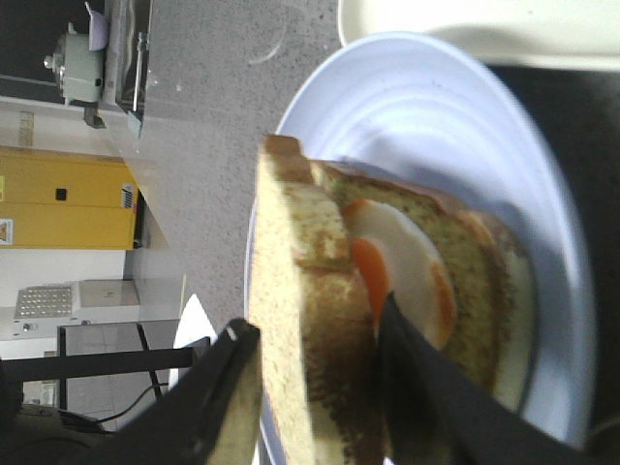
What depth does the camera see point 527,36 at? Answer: 15.6 cm
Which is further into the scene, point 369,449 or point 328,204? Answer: point 328,204
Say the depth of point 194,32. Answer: 54.2 cm
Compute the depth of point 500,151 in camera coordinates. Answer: 15.8 cm
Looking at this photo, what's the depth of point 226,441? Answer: 8.7 cm
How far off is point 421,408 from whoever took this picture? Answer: 8.2 cm
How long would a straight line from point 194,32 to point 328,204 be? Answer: 48.3 cm
